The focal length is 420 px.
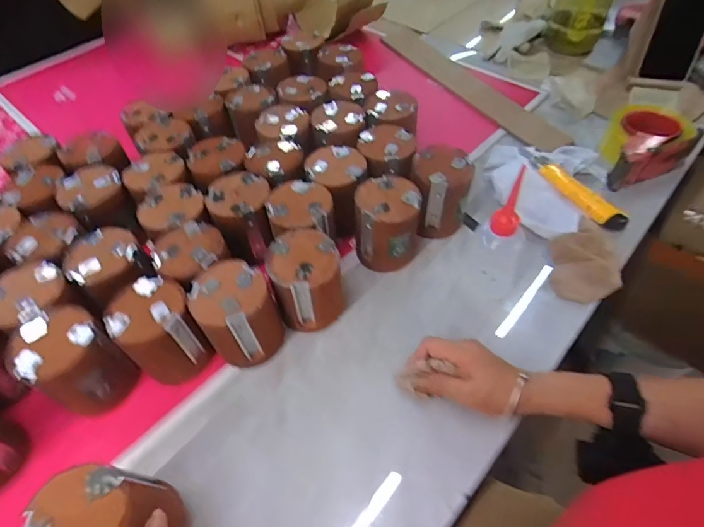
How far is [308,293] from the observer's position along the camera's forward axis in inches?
17.73

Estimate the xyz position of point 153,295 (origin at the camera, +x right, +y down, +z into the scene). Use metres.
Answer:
(-0.203, 0.033, 0.434)

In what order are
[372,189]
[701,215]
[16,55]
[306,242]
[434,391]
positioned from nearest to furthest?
[434,391] → [306,242] → [372,189] → [701,215] → [16,55]

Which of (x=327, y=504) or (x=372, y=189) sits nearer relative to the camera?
(x=327, y=504)

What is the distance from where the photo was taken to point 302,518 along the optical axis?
1.379ft

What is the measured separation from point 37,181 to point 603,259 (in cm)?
73.4

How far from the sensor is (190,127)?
0.631 meters

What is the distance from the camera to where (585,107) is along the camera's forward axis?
2.657ft

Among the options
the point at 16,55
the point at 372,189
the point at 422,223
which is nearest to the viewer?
the point at 372,189

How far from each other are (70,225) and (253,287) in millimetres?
250

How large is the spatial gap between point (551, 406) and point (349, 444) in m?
0.208

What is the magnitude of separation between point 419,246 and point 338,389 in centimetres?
22.1

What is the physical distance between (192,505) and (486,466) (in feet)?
0.929

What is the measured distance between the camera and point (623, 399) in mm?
376

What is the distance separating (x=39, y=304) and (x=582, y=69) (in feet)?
3.346

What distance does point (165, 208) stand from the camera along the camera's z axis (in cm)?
51.4

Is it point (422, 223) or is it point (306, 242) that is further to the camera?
point (422, 223)

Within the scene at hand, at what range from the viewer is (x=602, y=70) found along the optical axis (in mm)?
886

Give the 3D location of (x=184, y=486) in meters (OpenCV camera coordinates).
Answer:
(-0.161, 0.215, 0.408)

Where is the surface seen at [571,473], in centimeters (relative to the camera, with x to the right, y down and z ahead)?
(54.6, 52.2, 105.5)

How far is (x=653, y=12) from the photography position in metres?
0.821

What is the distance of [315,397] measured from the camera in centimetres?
48.1

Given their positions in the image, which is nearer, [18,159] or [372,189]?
[372,189]
